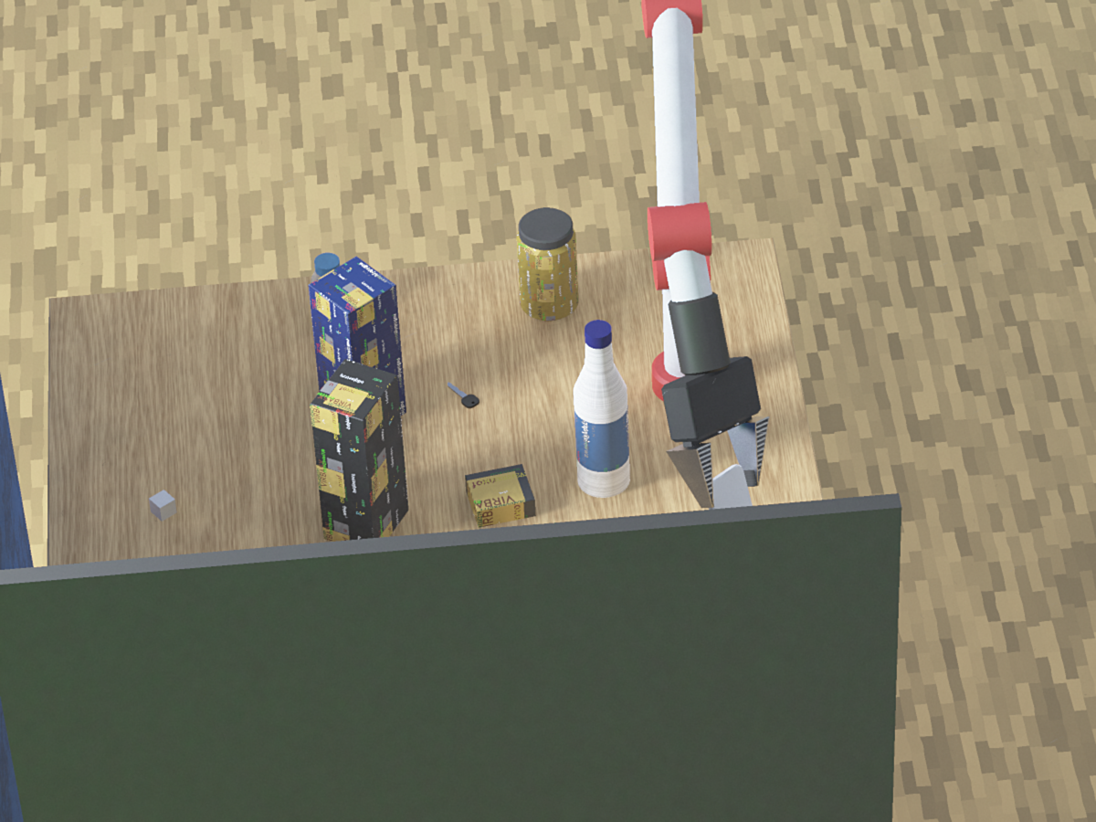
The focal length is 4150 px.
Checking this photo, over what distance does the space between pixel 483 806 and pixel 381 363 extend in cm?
65.9

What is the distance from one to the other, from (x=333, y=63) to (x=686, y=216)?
7.857 feet

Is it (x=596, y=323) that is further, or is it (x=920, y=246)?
(x=920, y=246)

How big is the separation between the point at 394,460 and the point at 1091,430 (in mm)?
1615

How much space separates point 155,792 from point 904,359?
82.34 inches

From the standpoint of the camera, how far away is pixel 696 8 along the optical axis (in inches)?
176.98

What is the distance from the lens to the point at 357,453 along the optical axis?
4.559 m

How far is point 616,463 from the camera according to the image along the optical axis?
4687 mm

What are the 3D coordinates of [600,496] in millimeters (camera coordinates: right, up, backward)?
(60, -97, -4716)

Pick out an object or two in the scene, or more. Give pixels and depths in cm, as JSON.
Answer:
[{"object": "key", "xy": [466, 398], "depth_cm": 484.1}, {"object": "box", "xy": [500, 495], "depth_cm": 468.6}]

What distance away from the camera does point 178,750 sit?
420.3 cm

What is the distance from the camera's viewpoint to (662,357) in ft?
15.861

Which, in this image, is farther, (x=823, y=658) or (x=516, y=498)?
(x=516, y=498)

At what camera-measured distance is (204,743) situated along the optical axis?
13.780 feet

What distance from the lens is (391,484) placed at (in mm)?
4644

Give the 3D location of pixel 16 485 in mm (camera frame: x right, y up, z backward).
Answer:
(-664, -93, -5188)

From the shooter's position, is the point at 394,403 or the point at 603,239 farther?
the point at 603,239

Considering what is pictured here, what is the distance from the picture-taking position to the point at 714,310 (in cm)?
432.4
